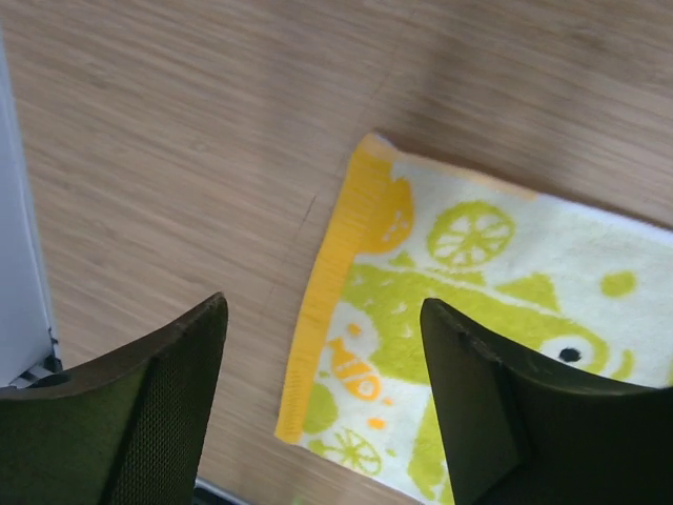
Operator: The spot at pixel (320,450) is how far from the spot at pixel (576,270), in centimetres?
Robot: Between the spot at pixel (576,270) and the spot at pixel (320,450), the distance is 22.0 centimetres.
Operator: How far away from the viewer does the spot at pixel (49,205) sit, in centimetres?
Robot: From where the picture was taken, the spot at pixel (49,205) is about 26.2 centimetres away.
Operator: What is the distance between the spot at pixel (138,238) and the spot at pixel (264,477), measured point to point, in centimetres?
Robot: The 3D distance between the spot at pixel (138,238) and the spot at pixel (264,477) comes to 23.4 centimetres.
